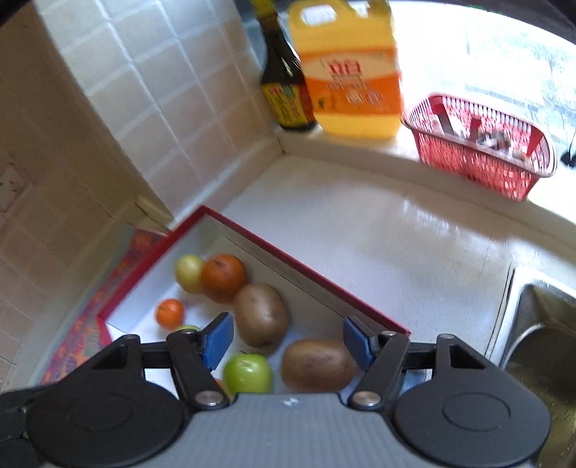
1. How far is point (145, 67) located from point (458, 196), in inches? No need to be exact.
Roughly 18 inches.
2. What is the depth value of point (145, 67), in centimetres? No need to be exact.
Roughly 25 centimetres.
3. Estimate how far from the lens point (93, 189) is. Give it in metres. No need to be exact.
Roughly 0.42 metres.
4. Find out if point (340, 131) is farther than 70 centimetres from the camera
No.
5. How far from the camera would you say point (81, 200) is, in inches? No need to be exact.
Roughly 16 inches.
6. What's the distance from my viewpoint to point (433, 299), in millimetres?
Roughly 257 millimetres.
